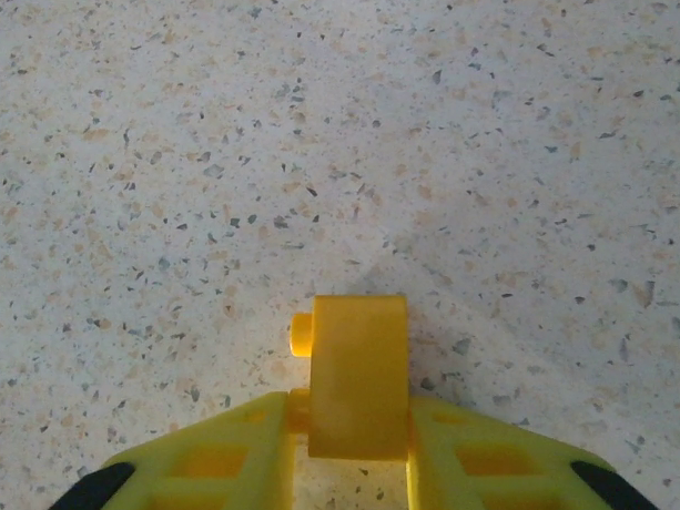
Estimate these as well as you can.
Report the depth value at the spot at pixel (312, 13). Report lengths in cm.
It's 12.8 centimetres away.

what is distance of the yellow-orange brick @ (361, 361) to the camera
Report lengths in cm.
Somewhere near 8.5 centimetres.

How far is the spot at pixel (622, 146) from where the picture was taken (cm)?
Somewhere near 10.4 centimetres.

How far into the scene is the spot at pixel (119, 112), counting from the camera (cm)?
It's 12.9 centimetres away.

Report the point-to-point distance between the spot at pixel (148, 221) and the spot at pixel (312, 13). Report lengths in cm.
They're about 7.7 centimetres apart.

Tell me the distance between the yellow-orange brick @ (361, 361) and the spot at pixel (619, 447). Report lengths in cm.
They're about 5.7 centimetres apart.

